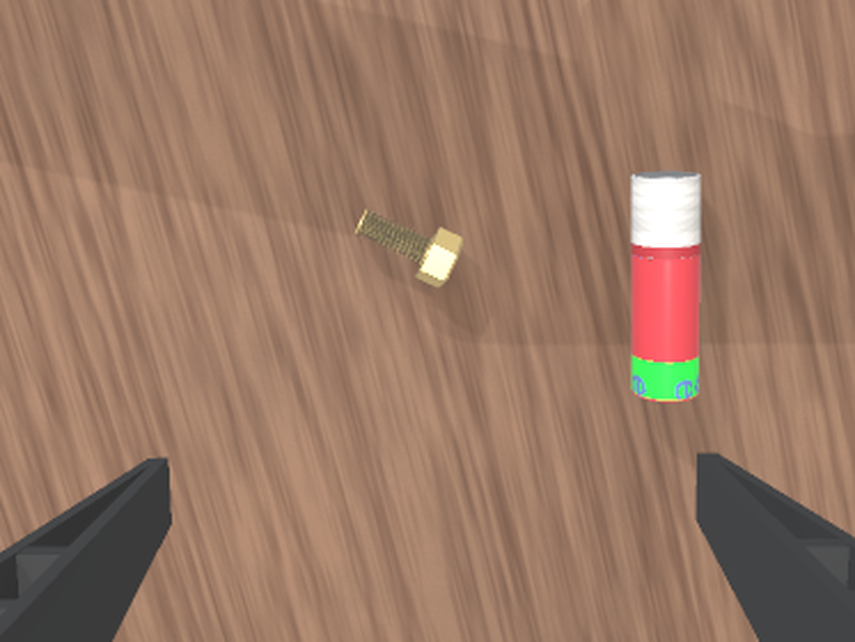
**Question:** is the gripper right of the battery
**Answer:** nope

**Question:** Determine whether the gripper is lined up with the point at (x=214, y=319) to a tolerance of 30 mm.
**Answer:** nope

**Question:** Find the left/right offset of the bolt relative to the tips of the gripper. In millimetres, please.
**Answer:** 5 mm to the left

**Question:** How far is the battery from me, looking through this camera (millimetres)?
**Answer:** about 284 mm

